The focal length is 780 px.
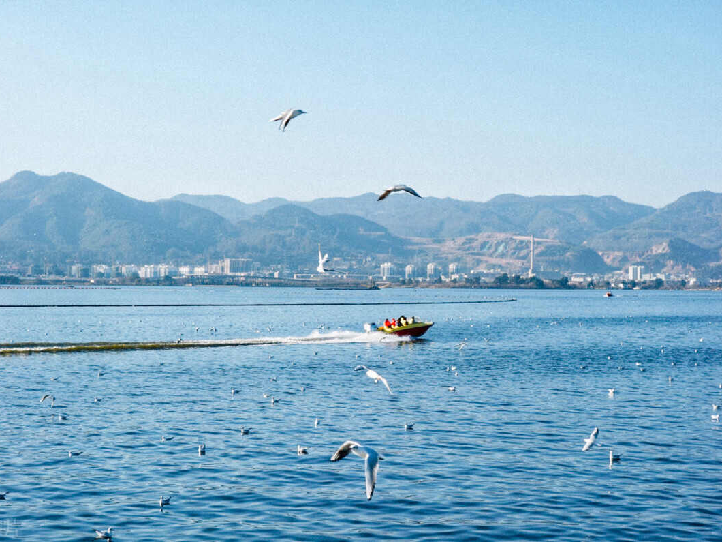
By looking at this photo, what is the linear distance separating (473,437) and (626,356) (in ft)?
129

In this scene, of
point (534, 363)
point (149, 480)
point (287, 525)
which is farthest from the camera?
point (534, 363)

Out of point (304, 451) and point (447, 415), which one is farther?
point (447, 415)

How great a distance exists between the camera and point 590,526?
19.7 m

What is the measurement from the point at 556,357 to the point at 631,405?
25449 millimetres

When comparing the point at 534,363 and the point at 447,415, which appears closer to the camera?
the point at 447,415

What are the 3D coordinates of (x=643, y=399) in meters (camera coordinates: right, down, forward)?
(14.42, 6.58, 39.85)

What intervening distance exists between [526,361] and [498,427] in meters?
28.2

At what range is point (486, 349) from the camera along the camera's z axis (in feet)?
227

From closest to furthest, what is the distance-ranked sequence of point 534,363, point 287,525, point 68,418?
point 287,525 < point 68,418 < point 534,363

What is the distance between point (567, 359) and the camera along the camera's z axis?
201 feet

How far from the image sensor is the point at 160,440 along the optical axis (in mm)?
28370

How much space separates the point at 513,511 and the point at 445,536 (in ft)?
9.06

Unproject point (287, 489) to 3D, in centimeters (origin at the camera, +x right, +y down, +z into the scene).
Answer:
(-212, 633, 2252)

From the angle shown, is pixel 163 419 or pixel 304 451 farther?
pixel 163 419

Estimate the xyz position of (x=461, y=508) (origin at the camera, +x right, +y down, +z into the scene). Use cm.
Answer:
(269, 638, 2089)

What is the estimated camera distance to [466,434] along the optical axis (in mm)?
29997

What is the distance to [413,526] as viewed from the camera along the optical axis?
1952cm

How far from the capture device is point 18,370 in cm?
4866

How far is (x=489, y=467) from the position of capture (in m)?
25.0

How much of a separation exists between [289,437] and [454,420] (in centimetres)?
761

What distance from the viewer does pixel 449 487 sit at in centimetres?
2275

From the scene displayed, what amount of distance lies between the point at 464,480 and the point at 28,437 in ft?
53.5
